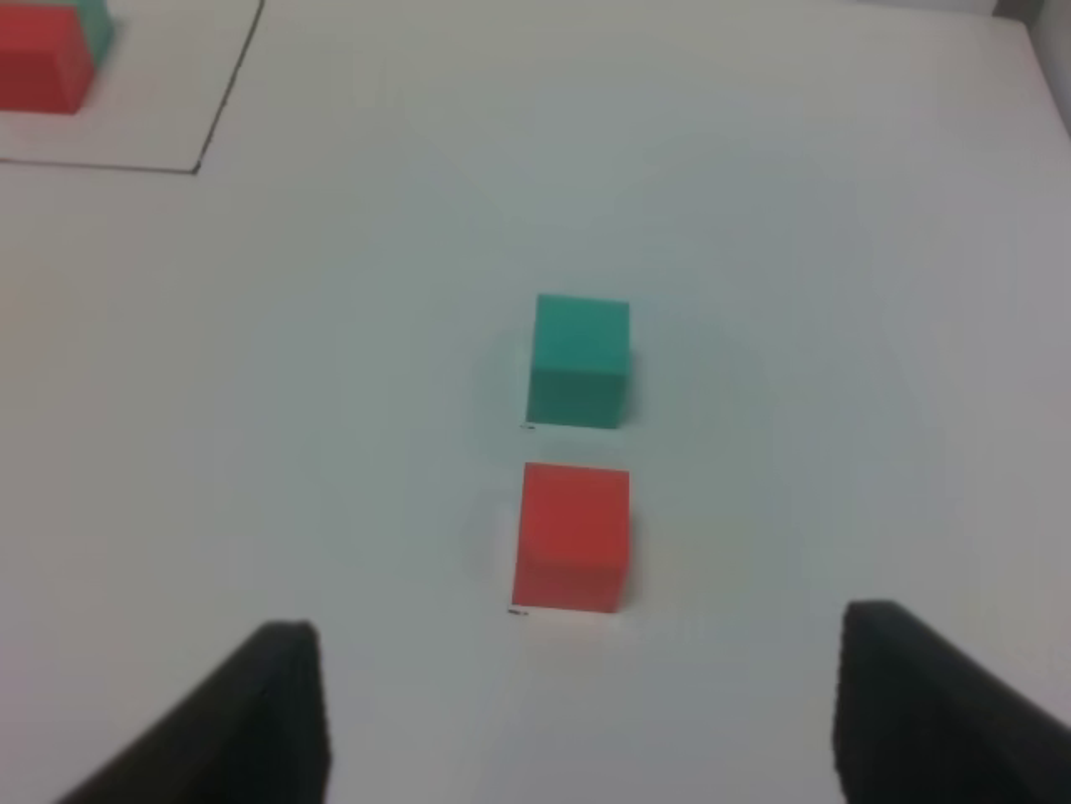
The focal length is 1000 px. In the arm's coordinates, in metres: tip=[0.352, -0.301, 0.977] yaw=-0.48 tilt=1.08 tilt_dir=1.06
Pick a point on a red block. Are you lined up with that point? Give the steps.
Red block: pixel (574, 506)
Going straight down, the gripper lands: below the image
Error right in the image ≈ 0.020 m
Error up in the image ≈ 0.156 m
Image right, in the arm's axes = (cos(yaw), sin(yaw)) = (cos(-0.48), sin(-0.48)) = (0.887, -0.462)
Image up, in the arm's axes = (-sin(yaw), cos(yaw)) = (0.462, 0.887)
Move = error right × image right + error up × image up = 0.020 × (0.887, -0.462) + 0.156 × (0.462, 0.887) = (0.090, 0.129) m
Goal = tip + move = (0.352, -0.301) + (0.090, 0.129) = (0.442, -0.172) m
Distance to move = √(0.090² + 0.129²) = 0.157 m
Lined up (within 0.02 m)? 0.157 ≥ 0.02, so no
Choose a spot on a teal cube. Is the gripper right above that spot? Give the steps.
Teal cube: pixel (578, 384)
Going straight down, the gripper lands: below the image
Error right in the image ≈ 0.025 m
Error up in the image ≈ 0.221 m
Image right, in the arm's axes = (cos(yaw), sin(yaw)) = (cos(-0.48), sin(-0.48)) = (0.887, -0.462)
Image up, in the arm's axes = (-sin(yaw), cos(yaw)) = (0.462, 0.887)
Move = error right × image right + error up × image up = 0.025 × (0.887, -0.462) + 0.221 × (0.462, 0.887) = (0.124, 0.184) m
Goal = tip + move = (0.352, -0.301) + (0.124, 0.184) = (0.476, -0.117) m
Distance to move = √(0.124² + 0.184²) = 0.222 m
Lined up (within 0.02 m)? 0.222 ≥ 0.02, so no
